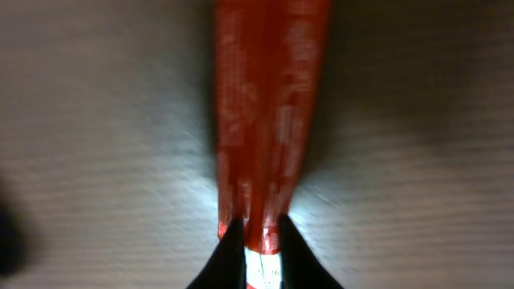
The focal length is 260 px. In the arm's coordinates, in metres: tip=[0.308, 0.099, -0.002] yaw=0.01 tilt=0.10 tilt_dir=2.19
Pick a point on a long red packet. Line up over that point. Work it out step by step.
Long red packet: at (270, 30)
Where the gripper would land: (255, 227)
Offset right in the picture ≈ 0.004 m
Offset up in the picture ≈ 0.071 m
Picture right, in the arm's axes = (cos(yaw), sin(yaw)) = (cos(0.01), sin(0.01)) = (1.000, 0.010)
Picture up, in the arm's axes = (-sin(yaw), cos(yaw)) = (-0.010, 1.000)
Move = offset right * picture right + offset up * picture up = 0.004 * (1.000, 0.010) + 0.071 * (-0.010, 1.000) = (0.003, 0.071) m
Target = tip + move = (0.308, 0.099) + (0.003, 0.071) = (0.311, 0.170) m
Distance to move = sqrt(0.003^2 + 0.071^2) = 0.071 m
Lined up before the move (within 0.02 m)? 0.071 >= 0.02, so no
